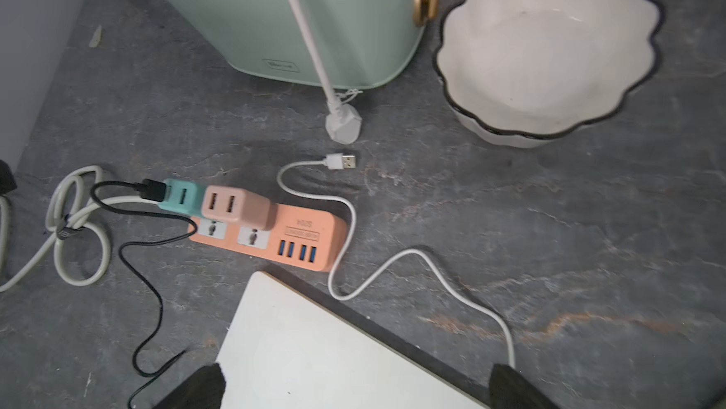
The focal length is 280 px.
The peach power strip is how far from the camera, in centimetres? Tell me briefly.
24.3 cm, roughly.

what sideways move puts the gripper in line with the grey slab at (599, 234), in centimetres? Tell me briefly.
About 17.9 cm right.

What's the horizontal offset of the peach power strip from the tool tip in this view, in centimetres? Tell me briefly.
4.9 cm left, roughly.

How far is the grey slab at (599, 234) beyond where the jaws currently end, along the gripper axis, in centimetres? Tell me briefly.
Around 11.8 cm forward.

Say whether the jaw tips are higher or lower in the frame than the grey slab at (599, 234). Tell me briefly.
The jaw tips are lower in the frame.

